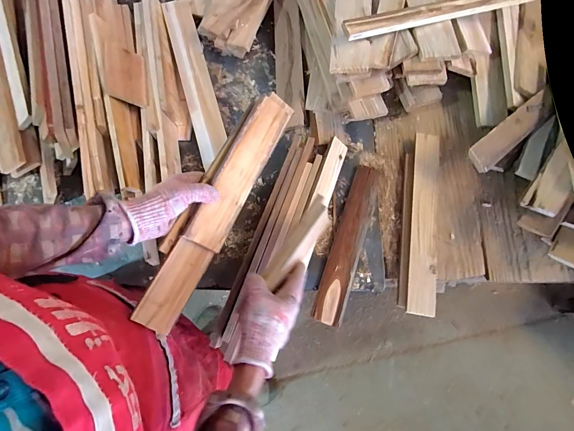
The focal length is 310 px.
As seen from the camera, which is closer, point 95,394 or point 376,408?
point 95,394

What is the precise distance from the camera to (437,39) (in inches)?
24.41

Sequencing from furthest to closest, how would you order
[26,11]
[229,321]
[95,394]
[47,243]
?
[26,11]
[229,321]
[47,243]
[95,394]

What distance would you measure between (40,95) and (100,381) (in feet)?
1.993

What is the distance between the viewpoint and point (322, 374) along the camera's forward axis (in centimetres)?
117.2

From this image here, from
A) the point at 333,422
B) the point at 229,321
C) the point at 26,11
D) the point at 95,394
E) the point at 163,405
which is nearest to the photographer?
the point at 95,394

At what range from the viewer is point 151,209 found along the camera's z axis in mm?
427

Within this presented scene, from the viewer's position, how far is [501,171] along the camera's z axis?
27.21 inches

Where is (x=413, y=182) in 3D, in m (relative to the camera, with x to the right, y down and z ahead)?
(0.284, -0.075, 0.696)

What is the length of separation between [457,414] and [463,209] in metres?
0.900

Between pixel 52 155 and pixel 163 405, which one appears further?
pixel 52 155

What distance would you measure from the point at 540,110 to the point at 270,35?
2.214 feet

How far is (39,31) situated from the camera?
2.088ft

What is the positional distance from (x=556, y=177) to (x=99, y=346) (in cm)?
76.7

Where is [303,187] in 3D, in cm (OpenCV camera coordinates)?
(3.6, -5.9, 66.5)

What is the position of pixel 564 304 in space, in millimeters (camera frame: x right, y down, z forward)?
(1083, 346, 1210)

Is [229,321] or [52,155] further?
[52,155]

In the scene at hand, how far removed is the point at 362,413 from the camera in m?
1.134

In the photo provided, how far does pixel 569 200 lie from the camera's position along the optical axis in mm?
576

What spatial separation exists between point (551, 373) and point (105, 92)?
1.656m

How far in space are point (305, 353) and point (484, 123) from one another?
0.956 meters

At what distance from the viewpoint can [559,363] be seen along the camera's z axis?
1157mm

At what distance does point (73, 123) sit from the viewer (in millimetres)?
573
